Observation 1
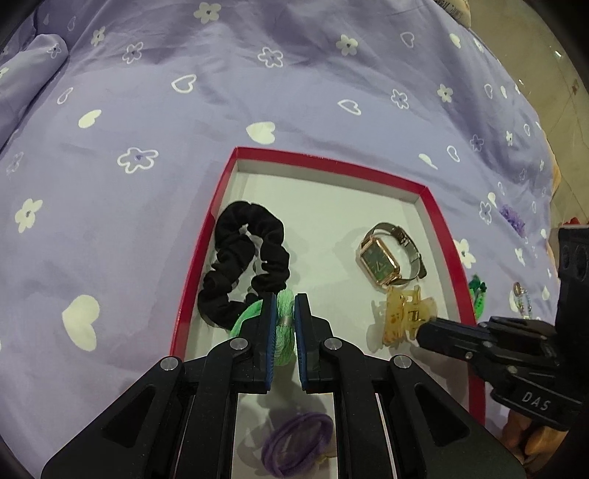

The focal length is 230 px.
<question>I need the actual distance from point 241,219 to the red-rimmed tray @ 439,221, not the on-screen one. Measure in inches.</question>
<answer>7.6 inches</answer>
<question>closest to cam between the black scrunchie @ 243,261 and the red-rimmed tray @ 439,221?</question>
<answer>the black scrunchie</answer>
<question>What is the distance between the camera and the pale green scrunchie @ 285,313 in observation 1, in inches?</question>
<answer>4.5 inches</answer>
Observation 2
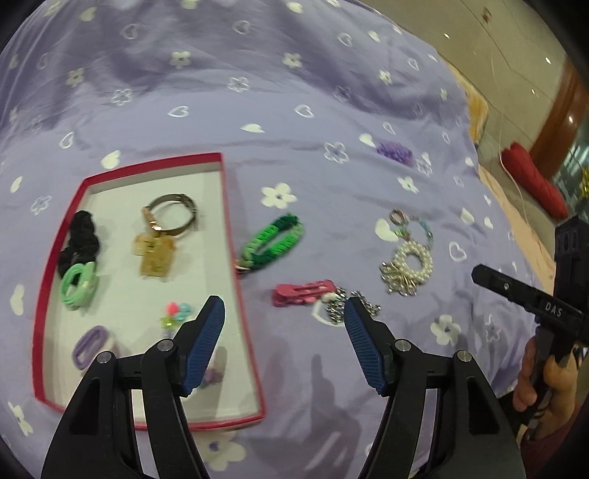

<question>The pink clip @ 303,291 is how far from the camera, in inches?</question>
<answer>8.0 inches</answer>
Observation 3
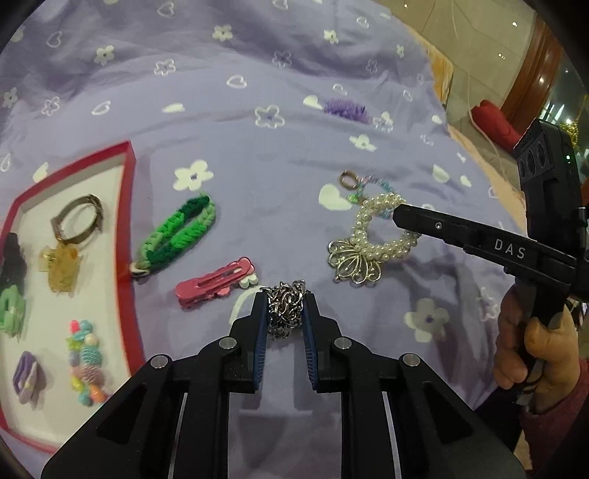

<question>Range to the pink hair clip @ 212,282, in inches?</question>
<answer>6.0 inches</answer>
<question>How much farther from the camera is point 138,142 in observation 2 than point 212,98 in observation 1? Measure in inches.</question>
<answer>2.0 inches</answer>
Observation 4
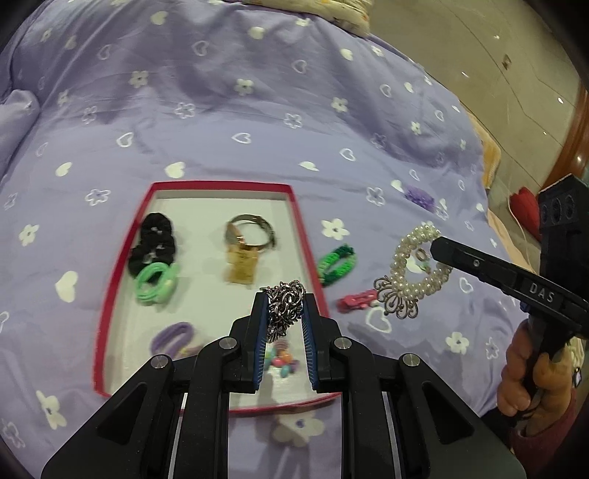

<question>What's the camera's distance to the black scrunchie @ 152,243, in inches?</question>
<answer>9.3 inches</answer>
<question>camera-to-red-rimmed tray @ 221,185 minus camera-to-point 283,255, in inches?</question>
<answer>1.7 inches</answer>
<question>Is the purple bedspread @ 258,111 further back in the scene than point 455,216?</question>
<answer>nope</answer>
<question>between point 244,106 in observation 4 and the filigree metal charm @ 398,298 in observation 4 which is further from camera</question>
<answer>point 244,106 in observation 4</answer>
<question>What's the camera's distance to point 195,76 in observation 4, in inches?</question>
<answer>14.3 inches</answer>
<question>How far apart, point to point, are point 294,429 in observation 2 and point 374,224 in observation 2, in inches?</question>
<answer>9.9 inches</answer>
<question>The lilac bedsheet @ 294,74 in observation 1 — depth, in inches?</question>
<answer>11.1 inches</answer>
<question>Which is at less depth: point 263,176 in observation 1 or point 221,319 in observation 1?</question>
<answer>point 221,319 in observation 1</answer>
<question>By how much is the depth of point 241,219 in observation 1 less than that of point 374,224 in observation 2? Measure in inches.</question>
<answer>5.0 inches</answer>
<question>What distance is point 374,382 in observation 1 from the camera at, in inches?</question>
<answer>2.5 inches</answer>
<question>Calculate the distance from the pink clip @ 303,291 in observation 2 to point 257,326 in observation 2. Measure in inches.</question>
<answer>2.1 inches</answer>
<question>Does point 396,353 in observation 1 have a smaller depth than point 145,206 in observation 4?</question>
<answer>yep</answer>
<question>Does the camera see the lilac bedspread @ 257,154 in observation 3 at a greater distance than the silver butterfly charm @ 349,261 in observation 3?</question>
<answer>yep</answer>
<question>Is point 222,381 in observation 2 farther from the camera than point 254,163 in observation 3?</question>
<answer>nope</answer>
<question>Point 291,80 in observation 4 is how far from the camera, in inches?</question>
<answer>17.6 inches</answer>
